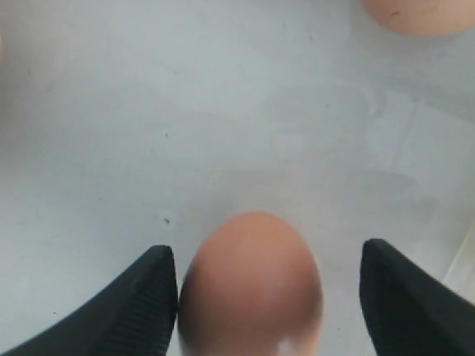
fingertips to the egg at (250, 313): 0.8in
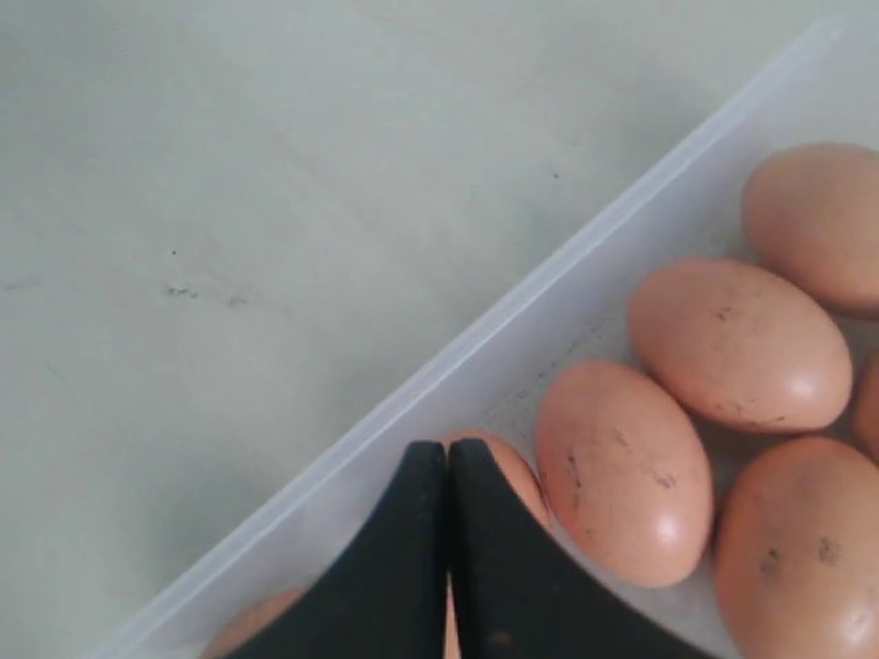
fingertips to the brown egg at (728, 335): 3.3in
